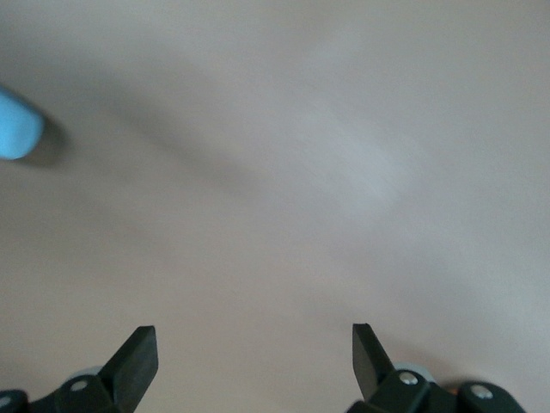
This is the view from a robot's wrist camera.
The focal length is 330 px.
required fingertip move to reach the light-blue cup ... Left by 240 mm / up by 123 mm / forward by 180 mm
